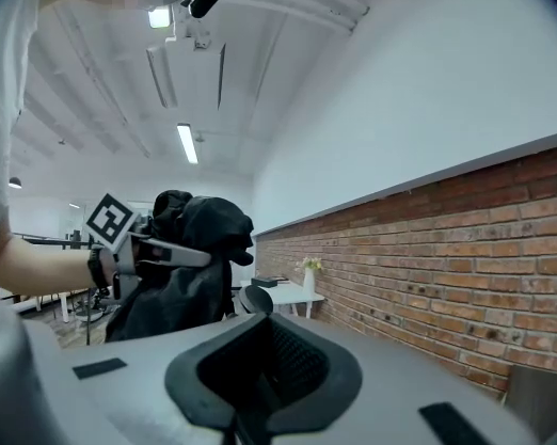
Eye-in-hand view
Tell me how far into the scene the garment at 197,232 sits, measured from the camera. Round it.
0.2 m.
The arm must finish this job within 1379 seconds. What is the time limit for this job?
The time limit is 1379 seconds.
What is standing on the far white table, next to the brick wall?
A white vase of flowers
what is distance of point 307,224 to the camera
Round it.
1.6 m.
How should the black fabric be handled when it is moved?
Grip it firmly and avoid snagging it
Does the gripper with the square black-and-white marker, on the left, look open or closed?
Closed, gripping something
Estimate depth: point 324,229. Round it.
1.3 m.
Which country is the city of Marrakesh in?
Morocco
